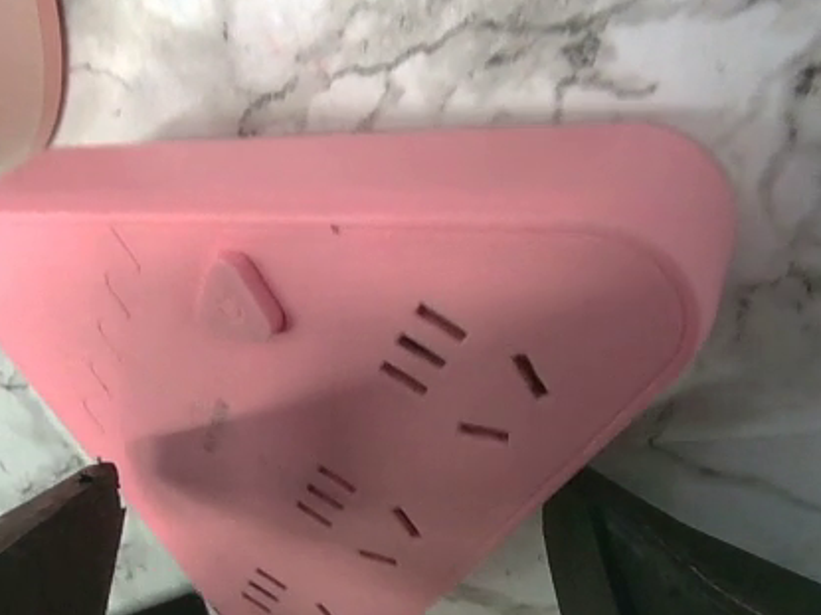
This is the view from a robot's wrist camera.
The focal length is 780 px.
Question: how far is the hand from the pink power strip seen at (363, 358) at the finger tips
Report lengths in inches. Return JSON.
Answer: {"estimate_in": 1.8}

